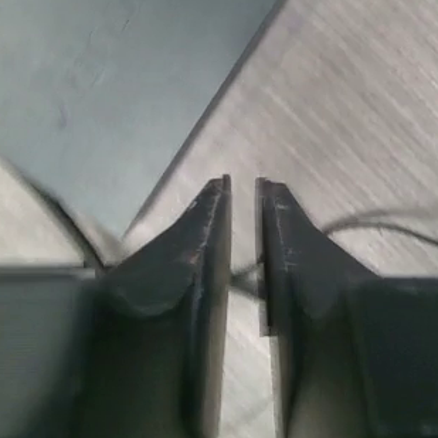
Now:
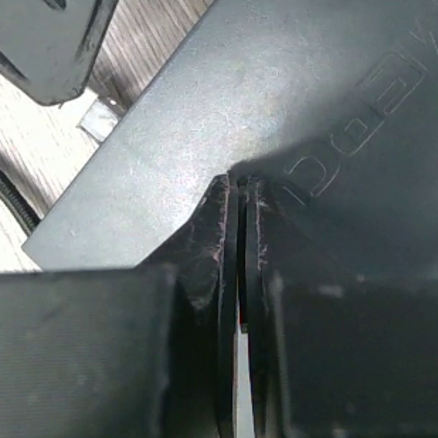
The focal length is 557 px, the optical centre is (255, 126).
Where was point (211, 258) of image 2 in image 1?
on the gripper
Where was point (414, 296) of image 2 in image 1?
on the gripper
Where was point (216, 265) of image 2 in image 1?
on the gripper
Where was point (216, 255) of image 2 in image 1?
on the gripper
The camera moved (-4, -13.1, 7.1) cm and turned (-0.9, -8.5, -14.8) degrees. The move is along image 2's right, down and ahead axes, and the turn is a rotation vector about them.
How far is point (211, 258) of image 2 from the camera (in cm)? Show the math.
Match in image 1: it moves with the camera, so can't triangulate
Depth by eye: about 9.1 cm
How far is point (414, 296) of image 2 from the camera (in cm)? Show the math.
Match in image 1: it moves with the camera, so can't triangulate
Depth by eye: about 3.4 cm
